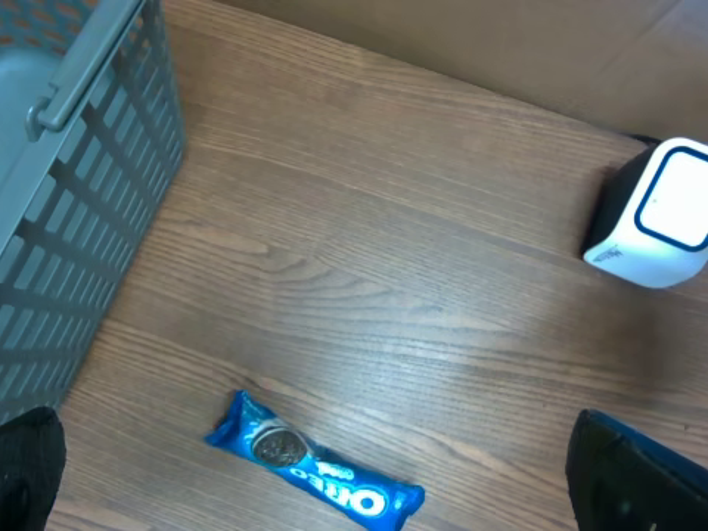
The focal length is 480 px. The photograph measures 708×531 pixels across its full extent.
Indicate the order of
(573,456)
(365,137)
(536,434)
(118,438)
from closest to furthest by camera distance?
1. (573,456)
2. (118,438)
3. (536,434)
4. (365,137)

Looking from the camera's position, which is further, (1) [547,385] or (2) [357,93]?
(2) [357,93]

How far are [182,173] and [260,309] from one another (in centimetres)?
16.5

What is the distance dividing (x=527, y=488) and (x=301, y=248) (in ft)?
1.045

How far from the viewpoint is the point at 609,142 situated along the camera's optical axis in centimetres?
55.8

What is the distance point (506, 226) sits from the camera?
1.714 ft

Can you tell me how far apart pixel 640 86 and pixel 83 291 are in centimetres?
53.7

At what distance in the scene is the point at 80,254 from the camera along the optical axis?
308mm

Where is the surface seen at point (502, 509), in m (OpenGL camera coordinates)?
(0.139, -0.231, -0.464)

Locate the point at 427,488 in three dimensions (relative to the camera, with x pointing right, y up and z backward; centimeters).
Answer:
(6.8, -21.1, -45.8)

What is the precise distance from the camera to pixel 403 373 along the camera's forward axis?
0.477 meters

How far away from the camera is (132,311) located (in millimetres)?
452

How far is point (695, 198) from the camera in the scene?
0.463m

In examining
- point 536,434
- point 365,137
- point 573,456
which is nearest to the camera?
point 573,456

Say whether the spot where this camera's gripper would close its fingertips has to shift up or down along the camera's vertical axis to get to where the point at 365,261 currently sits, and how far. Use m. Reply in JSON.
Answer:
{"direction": "up", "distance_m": 0.038}

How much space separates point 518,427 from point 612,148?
1.060 feet

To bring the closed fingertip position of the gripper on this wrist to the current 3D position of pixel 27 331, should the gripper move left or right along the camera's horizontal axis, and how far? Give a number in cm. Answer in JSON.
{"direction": "left", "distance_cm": 19.1}

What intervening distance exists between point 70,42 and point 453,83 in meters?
0.403

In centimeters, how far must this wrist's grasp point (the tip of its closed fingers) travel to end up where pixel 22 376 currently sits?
29.4

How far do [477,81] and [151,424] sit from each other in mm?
495

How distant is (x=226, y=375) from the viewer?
1.485 feet

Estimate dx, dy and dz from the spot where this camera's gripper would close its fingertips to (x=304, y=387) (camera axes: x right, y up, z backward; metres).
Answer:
(-0.039, -0.084, -0.367)

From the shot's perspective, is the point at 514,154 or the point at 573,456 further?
the point at 514,154

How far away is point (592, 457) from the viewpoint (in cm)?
8.8

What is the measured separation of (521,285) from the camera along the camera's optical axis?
1.678 ft

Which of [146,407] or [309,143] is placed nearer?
[146,407]

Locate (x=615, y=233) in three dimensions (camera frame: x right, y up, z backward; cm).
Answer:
(24.3, 3.0, -46.9)
